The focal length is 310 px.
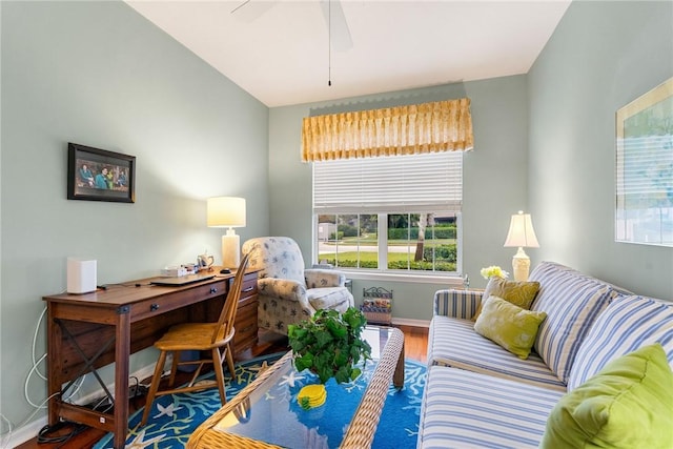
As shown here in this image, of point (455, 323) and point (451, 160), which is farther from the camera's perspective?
point (451, 160)

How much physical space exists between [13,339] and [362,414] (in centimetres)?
184

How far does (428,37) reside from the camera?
260cm

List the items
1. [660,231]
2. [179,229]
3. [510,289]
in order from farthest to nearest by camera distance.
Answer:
[179,229], [510,289], [660,231]

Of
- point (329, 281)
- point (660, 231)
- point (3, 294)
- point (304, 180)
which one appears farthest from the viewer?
point (304, 180)

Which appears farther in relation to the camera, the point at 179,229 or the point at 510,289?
the point at 179,229

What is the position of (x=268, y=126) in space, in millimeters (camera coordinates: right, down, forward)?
(-895, -1291, 4113)

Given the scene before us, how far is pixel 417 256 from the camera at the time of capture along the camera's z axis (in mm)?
3688

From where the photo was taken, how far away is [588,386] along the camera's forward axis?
2.35 feet

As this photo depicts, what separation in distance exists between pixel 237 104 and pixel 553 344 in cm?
347

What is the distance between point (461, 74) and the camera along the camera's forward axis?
3.23m

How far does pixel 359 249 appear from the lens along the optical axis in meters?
3.90

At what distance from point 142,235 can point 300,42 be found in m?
2.02

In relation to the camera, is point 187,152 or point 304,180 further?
point 304,180

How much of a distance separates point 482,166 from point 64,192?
11.7 ft

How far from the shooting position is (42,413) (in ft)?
5.68

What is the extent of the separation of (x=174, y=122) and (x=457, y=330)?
2720 mm

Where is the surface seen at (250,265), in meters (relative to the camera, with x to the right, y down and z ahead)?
(-0.85, 0.41, 3.10)

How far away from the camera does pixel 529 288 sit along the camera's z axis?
1.97 m

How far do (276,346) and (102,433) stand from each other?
4.65 ft

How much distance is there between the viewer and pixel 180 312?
262 cm

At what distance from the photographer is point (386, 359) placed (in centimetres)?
175

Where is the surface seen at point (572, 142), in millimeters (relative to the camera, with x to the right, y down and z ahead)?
(1683, -585, 2223)
